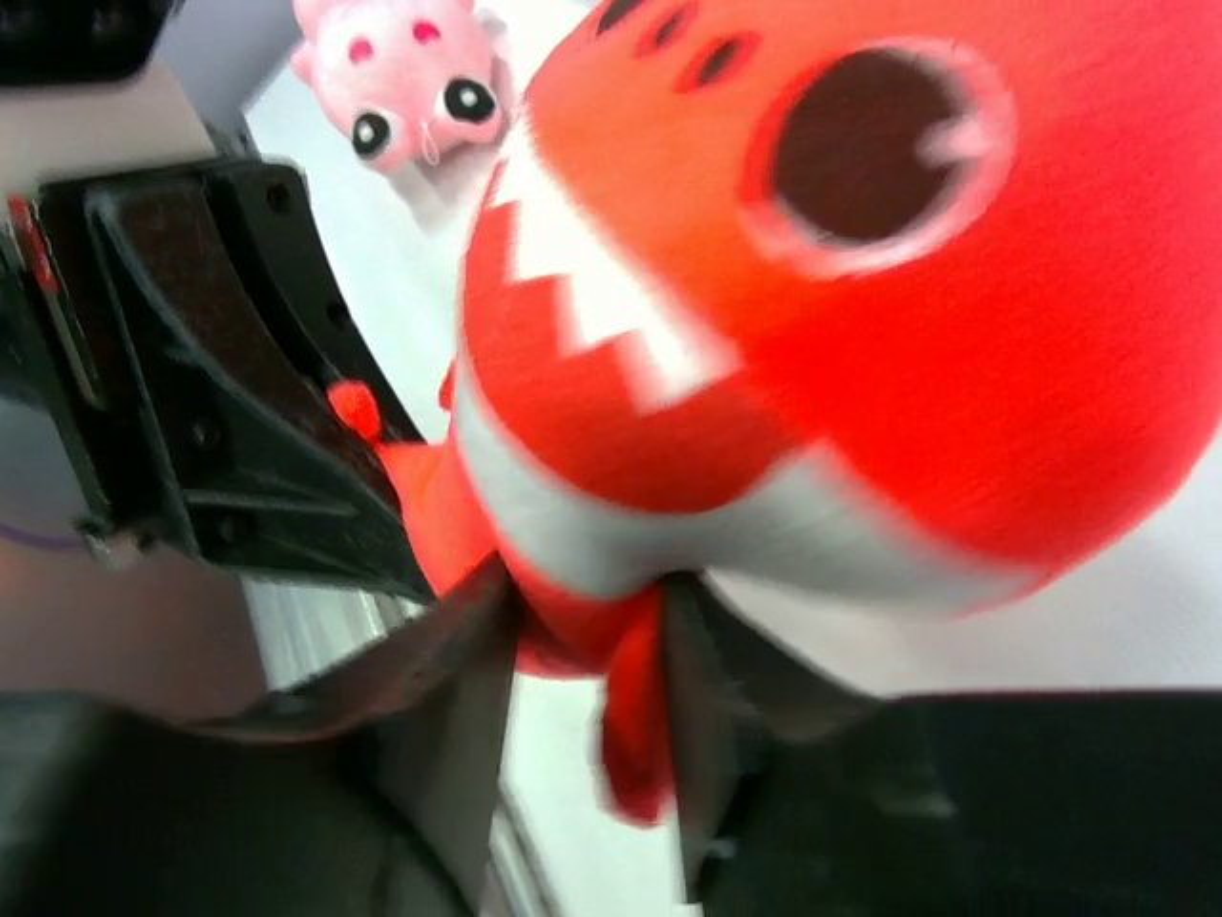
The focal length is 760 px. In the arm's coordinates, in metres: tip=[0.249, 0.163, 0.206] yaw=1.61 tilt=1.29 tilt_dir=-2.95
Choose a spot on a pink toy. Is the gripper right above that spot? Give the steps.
Pink toy: pixel (396, 71)
Where the gripper would land: (825, 661)
Error right in the picture ≈ -0.195 m
Error up in the picture ≈ 0.346 m
Picture right, in the arm's axes = (cos(yaw), sin(yaw)) = (cos(1.61), sin(1.61)) = (-0.039, 0.999)
Picture up, in the arm's axes = (-sin(yaw), cos(yaw)) = (-0.999, -0.039)
Move = error right × picture right + error up × picture up = -0.195 × (-0.039, 0.999) + 0.346 × (-0.999, -0.039) = (-0.338, -0.208) m
Target = tip + move = (0.249, 0.163) + (-0.338, -0.208) = (-0.089, -0.045) m
Distance to move = √((-0.338)² + (-0.208)²) = 0.397 m
Lined up (within 0.02 m)? 0.397 ≥ 0.02, so no
